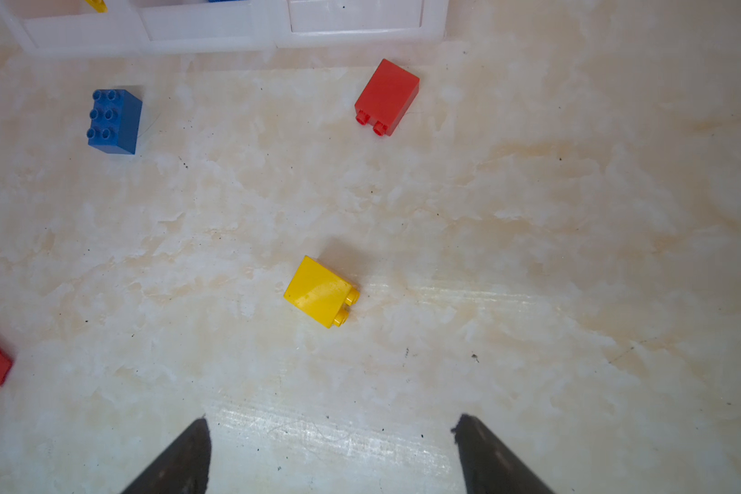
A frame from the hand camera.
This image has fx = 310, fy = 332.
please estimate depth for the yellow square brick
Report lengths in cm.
20.5 cm
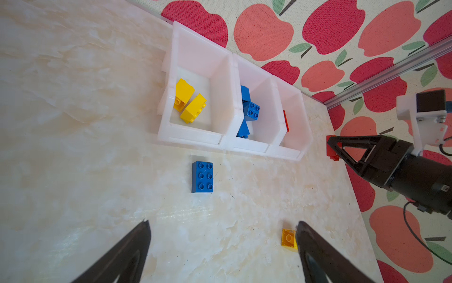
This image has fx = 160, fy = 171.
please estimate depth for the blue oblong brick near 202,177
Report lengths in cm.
26.5 cm
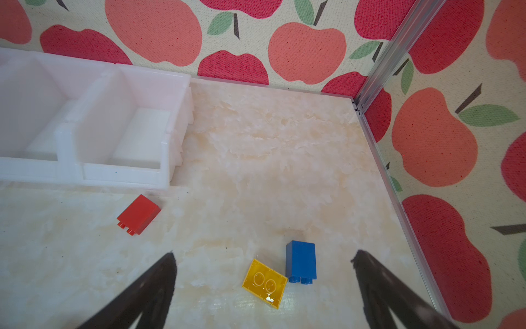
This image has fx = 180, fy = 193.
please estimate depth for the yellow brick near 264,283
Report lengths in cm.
22.4 cm
